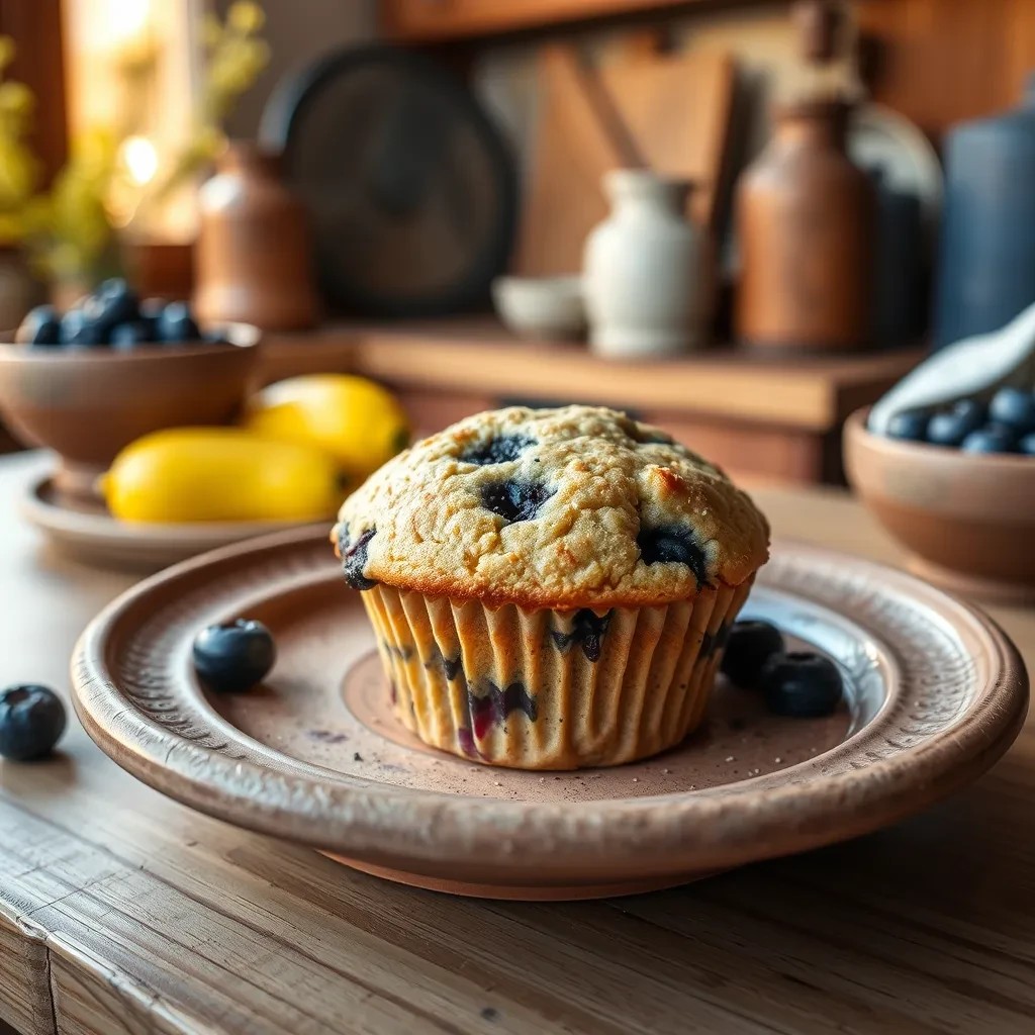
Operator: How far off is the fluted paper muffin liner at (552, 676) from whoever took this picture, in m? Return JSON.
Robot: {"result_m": 0.389}
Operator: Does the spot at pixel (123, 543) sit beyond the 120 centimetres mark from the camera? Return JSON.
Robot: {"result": false}
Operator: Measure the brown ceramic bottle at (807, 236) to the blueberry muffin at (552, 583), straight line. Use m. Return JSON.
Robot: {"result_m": 0.557}
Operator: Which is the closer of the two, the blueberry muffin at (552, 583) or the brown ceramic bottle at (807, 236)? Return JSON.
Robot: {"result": "blueberry muffin"}
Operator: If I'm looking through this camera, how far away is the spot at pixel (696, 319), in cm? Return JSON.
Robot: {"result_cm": 93.7}
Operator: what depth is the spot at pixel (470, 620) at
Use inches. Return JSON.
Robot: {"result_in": 15.2}
